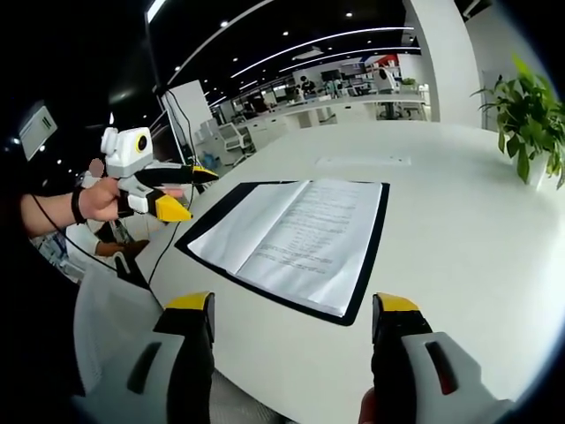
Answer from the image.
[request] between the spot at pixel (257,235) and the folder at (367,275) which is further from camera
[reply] The spot at pixel (257,235)
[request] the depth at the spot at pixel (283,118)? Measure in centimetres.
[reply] 246 centimetres
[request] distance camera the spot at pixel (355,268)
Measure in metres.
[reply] 0.24 metres
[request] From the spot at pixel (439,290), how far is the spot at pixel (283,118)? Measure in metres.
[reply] 2.76 metres
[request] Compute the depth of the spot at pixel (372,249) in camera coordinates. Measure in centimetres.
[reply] 26 centimetres
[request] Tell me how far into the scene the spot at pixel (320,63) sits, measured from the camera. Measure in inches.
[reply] 167 inches
